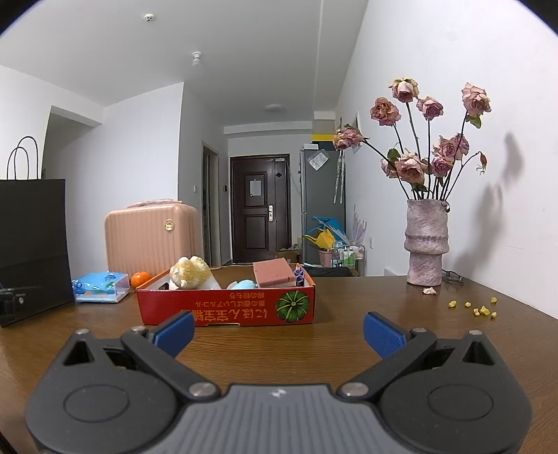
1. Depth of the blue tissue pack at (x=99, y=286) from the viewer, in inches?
20.8in
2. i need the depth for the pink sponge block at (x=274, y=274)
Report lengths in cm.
50.2cm
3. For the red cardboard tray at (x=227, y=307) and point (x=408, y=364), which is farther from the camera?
The red cardboard tray at (x=227, y=307)
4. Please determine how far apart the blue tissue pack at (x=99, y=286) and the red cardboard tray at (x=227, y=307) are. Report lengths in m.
0.368m
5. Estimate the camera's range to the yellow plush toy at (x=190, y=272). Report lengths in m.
0.458m
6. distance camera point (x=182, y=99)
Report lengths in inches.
105.2in
